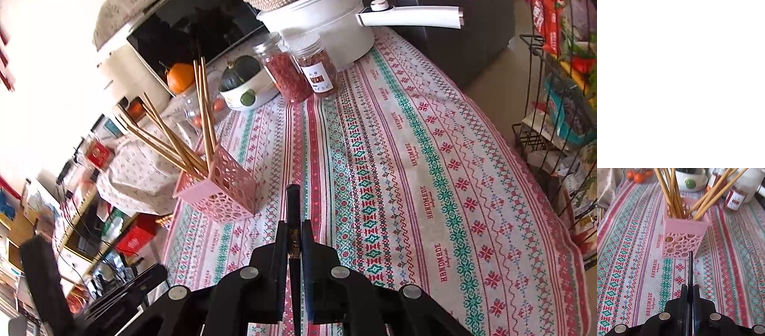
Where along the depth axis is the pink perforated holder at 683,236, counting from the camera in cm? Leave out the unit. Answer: 24.8
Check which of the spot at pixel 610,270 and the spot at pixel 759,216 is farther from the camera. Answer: spot at pixel 759,216
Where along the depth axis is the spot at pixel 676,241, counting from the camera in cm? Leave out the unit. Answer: 25.4
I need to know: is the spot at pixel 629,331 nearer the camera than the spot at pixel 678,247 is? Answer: Yes.
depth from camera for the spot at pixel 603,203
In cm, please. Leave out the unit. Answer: 57.3
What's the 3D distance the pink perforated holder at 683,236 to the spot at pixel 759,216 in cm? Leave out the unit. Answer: 43.2
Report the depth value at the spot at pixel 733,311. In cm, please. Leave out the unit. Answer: 24.1
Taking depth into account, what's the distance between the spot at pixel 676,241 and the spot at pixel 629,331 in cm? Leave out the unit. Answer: 19.7
